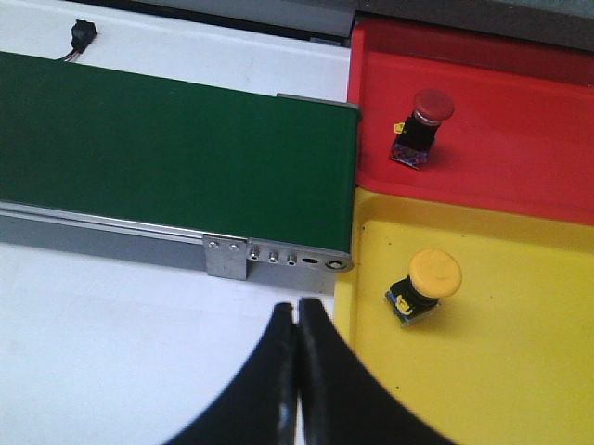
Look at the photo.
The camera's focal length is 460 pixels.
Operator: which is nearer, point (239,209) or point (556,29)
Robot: It's point (239,209).
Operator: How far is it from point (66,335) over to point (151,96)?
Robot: Best guess: 20.6 cm.
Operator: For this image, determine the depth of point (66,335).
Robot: It's 35.5 cm away.
